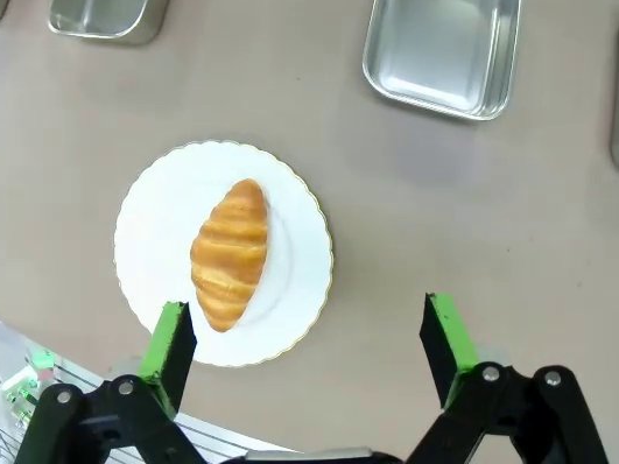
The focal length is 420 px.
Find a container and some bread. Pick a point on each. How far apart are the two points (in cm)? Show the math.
Container: at (447, 14), depth ~ 36.3 cm
Bread: at (229, 254), depth ~ 36.3 cm
Difference across the image ~ 30.6 cm
Depth difference = 36.3 - 36.3 = 0.0 cm
Distance = sqrt(difference across the image**2 + depth difference**2) = sqrt(30.6**2 + 0.0**2) = 30.6 cm
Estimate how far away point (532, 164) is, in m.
0.358
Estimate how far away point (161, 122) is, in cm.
41.5
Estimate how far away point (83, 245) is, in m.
0.437
